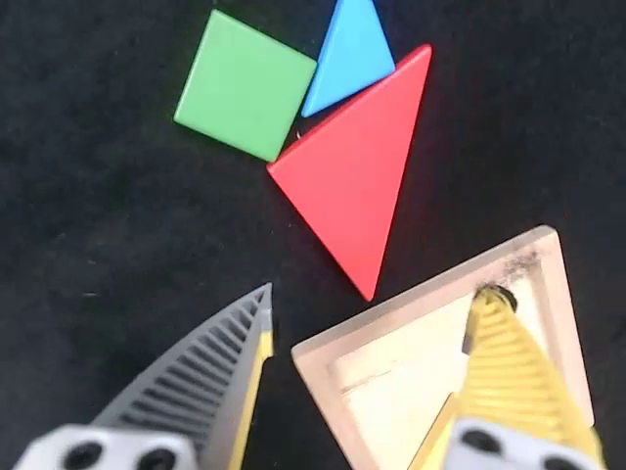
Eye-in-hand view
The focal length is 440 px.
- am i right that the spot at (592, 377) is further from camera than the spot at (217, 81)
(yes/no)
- yes
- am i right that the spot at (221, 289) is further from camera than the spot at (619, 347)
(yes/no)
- no
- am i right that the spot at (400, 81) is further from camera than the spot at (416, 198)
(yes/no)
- no
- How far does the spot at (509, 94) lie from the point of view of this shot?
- 17.0 centimetres
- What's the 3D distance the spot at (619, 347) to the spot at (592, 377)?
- 2.0 centimetres
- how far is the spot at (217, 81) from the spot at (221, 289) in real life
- 7.8 centimetres
